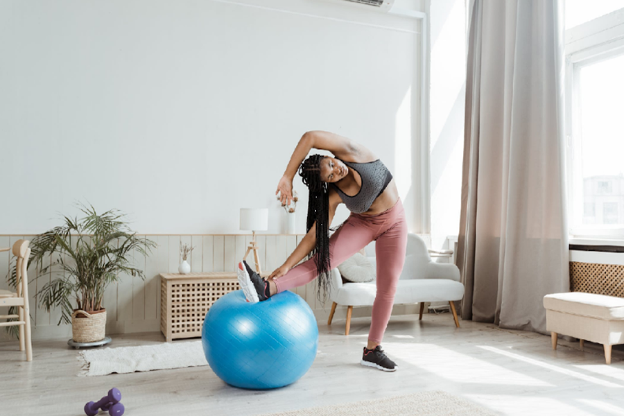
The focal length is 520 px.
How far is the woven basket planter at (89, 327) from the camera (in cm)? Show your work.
Endpoints: (71, 325), (105, 325)
Real size ≈ 23.7 cm
Apparent size = 105 - 71 = 34 px
Depth = focal length · real size / apparent size = 520 · 23.7 / 34 = 362.5 cm
